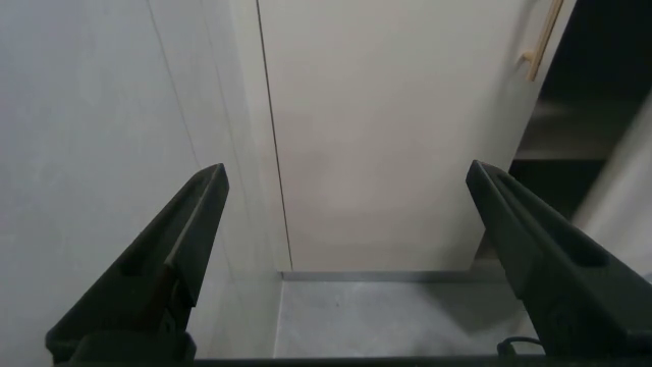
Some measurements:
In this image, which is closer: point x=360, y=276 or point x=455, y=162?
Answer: In the comparison between point x=360, y=276 and point x=455, y=162, the closer to the camera is point x=455, y=162.
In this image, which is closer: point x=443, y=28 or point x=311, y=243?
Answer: In the comparison between point x=443, y=28 and point x=311, y=243, the closer to the camera is point x=443, y=28.
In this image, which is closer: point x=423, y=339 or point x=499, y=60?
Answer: In the comparison between point x=423, y=339 and point x=499, y=60, the closer to the camera is point x=499, y=60.
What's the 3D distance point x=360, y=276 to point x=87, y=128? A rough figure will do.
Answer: The real-world distance between point x=360, y=276 and point x=87, y=128 is approximately 727mm.
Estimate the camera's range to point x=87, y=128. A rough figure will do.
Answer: The depth of point x=87, y=128 is 158mm.
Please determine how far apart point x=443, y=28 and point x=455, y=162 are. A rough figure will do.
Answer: Straight-line distance, point x=443, y=28 to point x=455, y=162: 220mm.
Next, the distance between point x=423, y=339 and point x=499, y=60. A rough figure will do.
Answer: The Euclidean distance from point x=423, y=339 to point x=499, y=60 measures 589mm.
